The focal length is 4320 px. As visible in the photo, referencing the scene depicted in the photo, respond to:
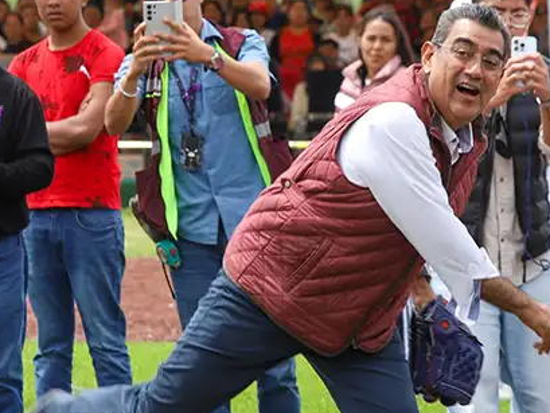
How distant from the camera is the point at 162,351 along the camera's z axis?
105 ft

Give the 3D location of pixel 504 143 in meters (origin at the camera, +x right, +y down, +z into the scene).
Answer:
(0.97, -0.27, 18.30)

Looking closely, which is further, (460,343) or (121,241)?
(121,241)

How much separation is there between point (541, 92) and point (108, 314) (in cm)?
430

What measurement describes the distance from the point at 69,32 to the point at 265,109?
234cm

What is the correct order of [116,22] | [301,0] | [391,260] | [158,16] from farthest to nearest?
[301,0], [116,22], [158,16], [391,260]

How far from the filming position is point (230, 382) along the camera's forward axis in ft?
44.4

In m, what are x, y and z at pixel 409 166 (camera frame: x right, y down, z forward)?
(0.39, -0.12, 12.69)

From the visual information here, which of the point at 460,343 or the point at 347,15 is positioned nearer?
the point at 460,343

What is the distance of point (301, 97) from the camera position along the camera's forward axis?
53109mm

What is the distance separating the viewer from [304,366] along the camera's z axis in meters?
31.9

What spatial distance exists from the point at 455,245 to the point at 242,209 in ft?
19.2

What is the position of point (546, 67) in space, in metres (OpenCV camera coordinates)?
(1.10, -0.56, 17.51)

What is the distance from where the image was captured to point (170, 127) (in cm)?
1892

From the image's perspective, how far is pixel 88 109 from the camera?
20629 millimetres

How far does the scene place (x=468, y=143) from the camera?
13.6 metres

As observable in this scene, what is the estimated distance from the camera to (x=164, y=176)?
18.9 m

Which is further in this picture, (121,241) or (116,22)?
(116,22)

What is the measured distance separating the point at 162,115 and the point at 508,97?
210cm

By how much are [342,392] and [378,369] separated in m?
0.17

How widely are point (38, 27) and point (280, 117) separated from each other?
108 ft

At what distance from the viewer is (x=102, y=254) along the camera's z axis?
20.9m

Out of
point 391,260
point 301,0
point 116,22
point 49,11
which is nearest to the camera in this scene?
point 391,260
